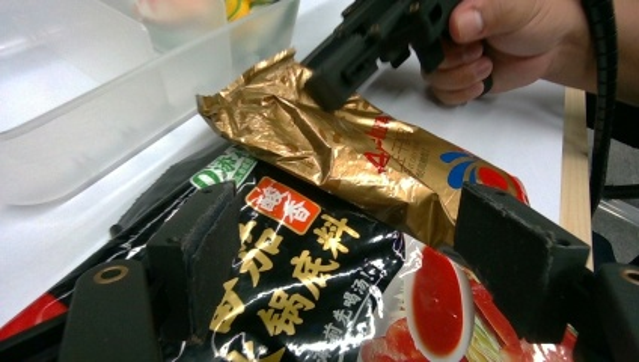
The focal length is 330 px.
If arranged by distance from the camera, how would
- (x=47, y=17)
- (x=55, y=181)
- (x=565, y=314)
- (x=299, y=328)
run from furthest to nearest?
(x=47, y=17), (x=55, y=181), (x=299, y=328), (x=565, y=314)

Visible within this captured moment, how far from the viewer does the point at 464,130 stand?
0.253 meters

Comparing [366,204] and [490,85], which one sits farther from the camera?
[490,85]

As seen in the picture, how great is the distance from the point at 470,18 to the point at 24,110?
25.7 cm

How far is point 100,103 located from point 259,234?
8.9 centimetres

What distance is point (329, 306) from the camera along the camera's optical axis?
12.3 cm

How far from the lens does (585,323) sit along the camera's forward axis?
0.198 ft

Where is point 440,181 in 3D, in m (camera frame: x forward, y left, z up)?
(0.156, -0.058, 0.000)

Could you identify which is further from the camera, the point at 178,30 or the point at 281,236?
the point at 178,30

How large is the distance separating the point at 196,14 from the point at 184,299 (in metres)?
0.186

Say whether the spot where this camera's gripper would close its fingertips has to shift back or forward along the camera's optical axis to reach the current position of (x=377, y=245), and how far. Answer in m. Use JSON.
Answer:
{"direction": "forward", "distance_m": 0.028}

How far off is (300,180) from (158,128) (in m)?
0.093

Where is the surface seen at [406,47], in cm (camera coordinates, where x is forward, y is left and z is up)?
(18.3, -4.9, 7.5)

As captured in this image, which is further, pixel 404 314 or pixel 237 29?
pixel 237 29

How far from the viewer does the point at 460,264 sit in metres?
0.138

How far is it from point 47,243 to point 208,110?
9.2cm

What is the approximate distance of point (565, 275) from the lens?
0.203ft

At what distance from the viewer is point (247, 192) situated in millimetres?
147

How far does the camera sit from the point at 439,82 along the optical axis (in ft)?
0.761

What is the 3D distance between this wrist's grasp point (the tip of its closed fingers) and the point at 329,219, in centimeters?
3.4

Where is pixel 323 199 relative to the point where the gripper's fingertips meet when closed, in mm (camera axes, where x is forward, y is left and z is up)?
(37, 8, -1)

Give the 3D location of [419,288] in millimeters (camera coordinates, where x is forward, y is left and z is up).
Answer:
(130, -40, -43)

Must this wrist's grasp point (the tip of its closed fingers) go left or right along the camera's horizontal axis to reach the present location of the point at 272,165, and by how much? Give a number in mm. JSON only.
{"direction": "left", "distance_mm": 32}

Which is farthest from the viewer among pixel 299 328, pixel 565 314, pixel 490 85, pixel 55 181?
pixel 490 85

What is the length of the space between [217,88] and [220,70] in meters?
0.014

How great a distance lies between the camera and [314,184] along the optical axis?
0.150 metres

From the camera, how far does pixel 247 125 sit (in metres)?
0.156
